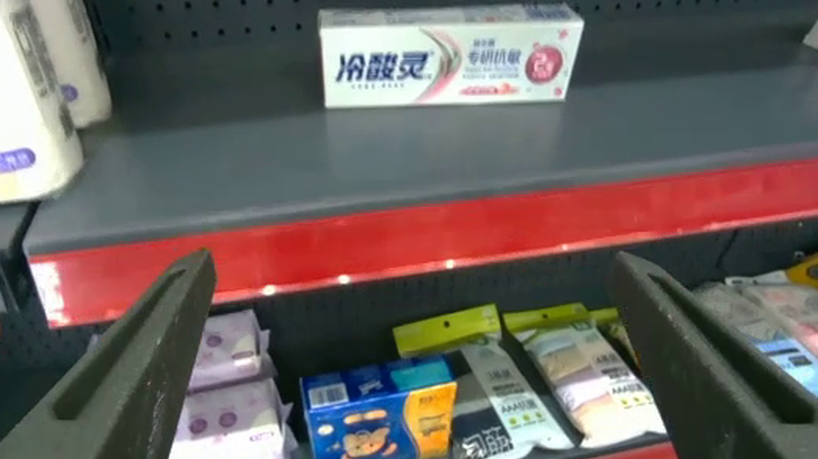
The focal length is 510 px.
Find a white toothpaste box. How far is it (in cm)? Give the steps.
Position in the image: (477, 54)
Endpoints: (324, 59), (576, 52)
Apparent size = √((576 - 324)² + (59 - 52)²) = 252 px
Real size ≈ 19.1 cm
Distance from the camera = focal length × real size / apparent size = 510 × 19.1 / 252 = 38.7 cm
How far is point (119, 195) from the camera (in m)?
0.315
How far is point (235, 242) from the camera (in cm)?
29.2
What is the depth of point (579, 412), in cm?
65.8
